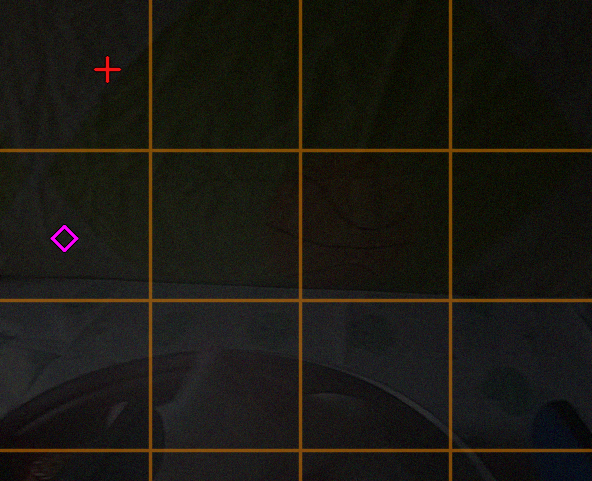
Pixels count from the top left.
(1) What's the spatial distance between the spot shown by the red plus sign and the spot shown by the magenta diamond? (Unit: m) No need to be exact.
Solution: About 0.19 m.
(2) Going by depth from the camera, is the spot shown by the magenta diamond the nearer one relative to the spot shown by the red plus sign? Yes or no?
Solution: No.
